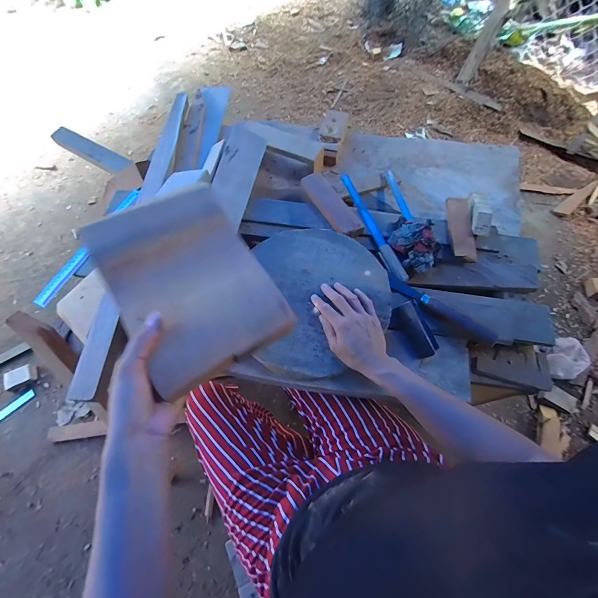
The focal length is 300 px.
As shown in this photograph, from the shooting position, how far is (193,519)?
1007mm

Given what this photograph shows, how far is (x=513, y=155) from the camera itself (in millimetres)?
824

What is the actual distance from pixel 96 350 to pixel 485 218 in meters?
0.768

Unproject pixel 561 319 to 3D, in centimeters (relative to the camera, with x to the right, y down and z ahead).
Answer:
(112.8, 8.8, 130.8)

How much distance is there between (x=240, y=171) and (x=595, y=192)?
6.371ft

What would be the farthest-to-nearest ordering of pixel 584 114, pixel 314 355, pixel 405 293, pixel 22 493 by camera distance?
1. pixel 584 114
2. pixel 22 493
3. pixel 405 293
4. pixel 314 355

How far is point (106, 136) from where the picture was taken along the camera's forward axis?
1.797 metres

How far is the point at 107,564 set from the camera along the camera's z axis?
241 millimetres

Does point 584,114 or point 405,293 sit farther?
point 584,114

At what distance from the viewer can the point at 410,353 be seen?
550mm

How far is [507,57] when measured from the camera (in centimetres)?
197.2

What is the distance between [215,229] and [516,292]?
591 mm

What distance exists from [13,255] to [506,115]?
2804 mm

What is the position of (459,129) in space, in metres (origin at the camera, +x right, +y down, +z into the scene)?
(0.968, -1.021, 1.838)

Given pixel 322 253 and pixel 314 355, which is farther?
pixel 322 253

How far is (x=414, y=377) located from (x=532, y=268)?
38.2cm

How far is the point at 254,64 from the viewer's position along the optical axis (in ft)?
6.877

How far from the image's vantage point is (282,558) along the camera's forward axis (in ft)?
1.310

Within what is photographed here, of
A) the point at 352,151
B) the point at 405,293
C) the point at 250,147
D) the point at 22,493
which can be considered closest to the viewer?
the point at 405,293

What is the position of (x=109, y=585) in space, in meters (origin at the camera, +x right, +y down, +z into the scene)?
(-0.147, 0.222, 0.236)

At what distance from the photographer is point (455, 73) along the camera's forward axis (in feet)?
6.409

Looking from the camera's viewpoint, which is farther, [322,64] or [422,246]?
[322,64]

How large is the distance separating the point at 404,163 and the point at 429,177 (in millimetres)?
76
